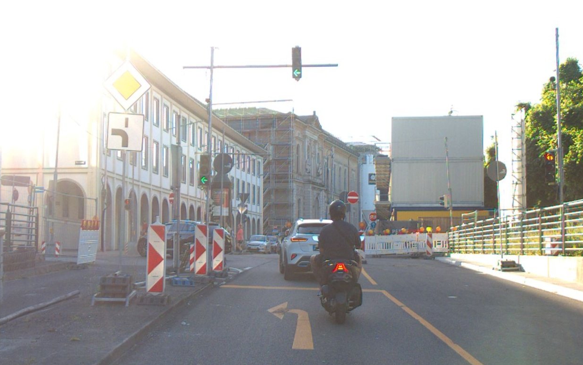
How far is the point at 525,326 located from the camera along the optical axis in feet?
36.1

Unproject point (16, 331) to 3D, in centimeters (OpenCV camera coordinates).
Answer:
(-320, 164, 875)

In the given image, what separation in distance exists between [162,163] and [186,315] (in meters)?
44.9

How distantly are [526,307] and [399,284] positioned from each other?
15.1 feet

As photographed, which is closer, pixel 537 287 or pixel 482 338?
pixel 482 338

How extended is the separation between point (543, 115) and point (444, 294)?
29975mm

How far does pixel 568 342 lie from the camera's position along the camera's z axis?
9758mm

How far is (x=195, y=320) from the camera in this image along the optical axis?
11.3 meters

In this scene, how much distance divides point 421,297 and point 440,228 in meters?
25.2

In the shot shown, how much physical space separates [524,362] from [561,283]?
9.76 meters

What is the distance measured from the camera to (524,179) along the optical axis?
43584mm

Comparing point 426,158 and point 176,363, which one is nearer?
point 176,363

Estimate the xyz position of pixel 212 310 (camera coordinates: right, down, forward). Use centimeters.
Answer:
(-126, 195, 1219)

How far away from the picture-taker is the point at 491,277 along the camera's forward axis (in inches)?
849

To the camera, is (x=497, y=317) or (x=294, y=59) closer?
(x=497, y=317)

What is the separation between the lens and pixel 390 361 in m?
8.06

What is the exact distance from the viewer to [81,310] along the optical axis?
35.3 feet

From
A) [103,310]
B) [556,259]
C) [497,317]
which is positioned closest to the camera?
[103,310]

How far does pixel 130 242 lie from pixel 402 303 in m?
27.6

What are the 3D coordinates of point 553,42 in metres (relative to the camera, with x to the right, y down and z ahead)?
(7.07, -3.59, 21.05)

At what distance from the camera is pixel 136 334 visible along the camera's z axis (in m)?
8.83

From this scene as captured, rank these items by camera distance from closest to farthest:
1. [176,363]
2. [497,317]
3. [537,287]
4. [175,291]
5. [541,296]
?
[176,363]
[497,317]
[175,291]
[541,296]
[537,287]

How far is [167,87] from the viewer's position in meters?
55.3
